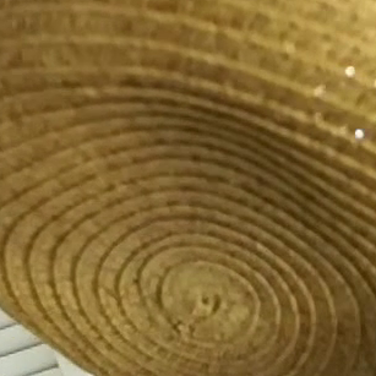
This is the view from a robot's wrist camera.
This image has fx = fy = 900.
Estimate, in the real 3D scene, the distance from the spot at (x=233, y=23) to the spot at (x=249, y=317).
Answer:
Estimated: 6.1 cm.
depth from camera for the spot at (x=277, y=43)
Answer:
Looks like 13.8 cm.
What's farther from the viewpoint: the spot at (x=249, y=317) or the spot at (x=313, y=70)?
Answer:
It would be the spot at (x=249, y=317).
